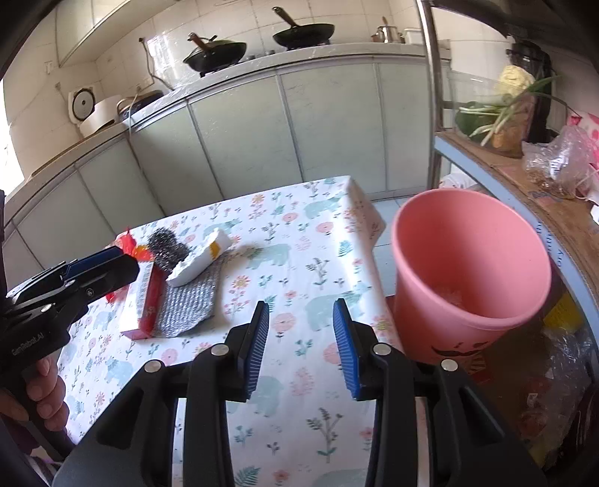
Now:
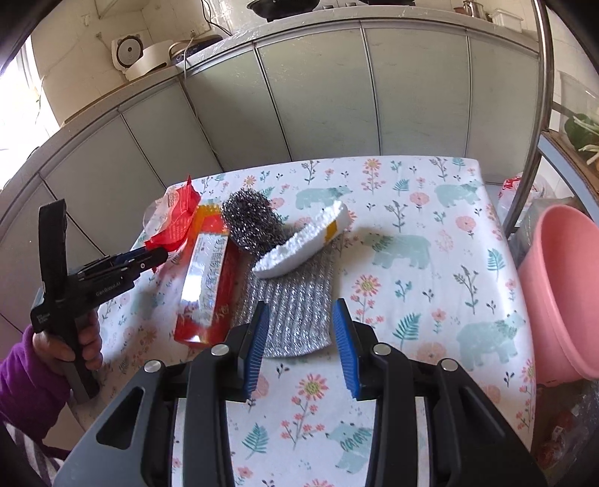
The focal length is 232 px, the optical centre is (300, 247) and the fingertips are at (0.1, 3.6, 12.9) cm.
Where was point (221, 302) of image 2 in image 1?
[149, 304]
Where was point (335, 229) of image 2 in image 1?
[218, 247]
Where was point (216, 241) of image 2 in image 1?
[146, 265]
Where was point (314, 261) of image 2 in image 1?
[207, 271]
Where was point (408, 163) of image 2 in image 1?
[286, 192]
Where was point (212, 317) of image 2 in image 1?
[142, 313]
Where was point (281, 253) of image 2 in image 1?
[181, 266]
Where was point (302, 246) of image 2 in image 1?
[194, 260]
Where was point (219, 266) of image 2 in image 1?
[148, 281]
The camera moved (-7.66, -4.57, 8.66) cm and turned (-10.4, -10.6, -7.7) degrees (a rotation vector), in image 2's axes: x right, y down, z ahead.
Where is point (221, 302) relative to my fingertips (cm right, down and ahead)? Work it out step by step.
Same point in image 1: (149, 304)
Lens distortion: too large to triangulate
Depth ~ 18.4 cm
Right of the camera ~ -6.6 cm
Down from the camera ~ 4.6 cm
Offset = (right, down, depth) - fingertips = (-6.6, 4.6, 18.4) - (0.1, 3.6, 12.9) = (-6.7, 1.0, 5.5) cm
Is that point where the fingertips would close? no
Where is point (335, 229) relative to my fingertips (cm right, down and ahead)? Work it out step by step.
Same point in image 1: (218, 247)
Lens distortion: too large to triangulate
Depth ~ 19.9 cm
Right of the camera = (x - centre x) * depth / focal length = (335 - 300) * 19.9 / 232 = 3.0 cm
Down from the camera = (y - centre y) * depth / focal length = (229 - 247) * 19.9 / 232 = -1.5 cm
Offset = (right, down, depth) - fingertips = (3.0, -1.5, 19.9) - (0.1, 3.6, 12.9) = (2.9, -5.1, 7.0) cm
Is that point where the fingertips would close? no
